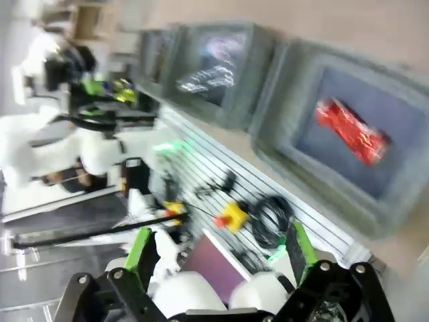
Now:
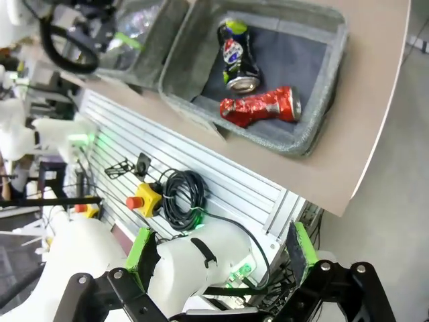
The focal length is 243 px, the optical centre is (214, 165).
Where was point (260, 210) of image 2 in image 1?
[340, 243]
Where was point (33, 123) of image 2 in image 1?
[116, 135]
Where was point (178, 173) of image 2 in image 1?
[266, 198]
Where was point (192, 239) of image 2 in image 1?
[278, 277]
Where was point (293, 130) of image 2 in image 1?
[379, 202]
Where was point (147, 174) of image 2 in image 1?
[234, 189]
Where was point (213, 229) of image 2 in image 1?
hidden
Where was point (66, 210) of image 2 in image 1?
[154, 212]
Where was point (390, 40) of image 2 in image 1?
out of view
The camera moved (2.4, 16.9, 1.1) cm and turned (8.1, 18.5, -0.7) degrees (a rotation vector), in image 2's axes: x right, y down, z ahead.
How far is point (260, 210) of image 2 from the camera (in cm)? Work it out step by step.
Same point in image 1: (340, 243)
Lens distortion: too large to triangulate
Depth by eye: about 54.8 cm
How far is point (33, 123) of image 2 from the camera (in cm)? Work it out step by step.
Same point in image 1: (116, 135)
Lens distortion: too large to triangulate
Depth by eye: about 79.9 cm
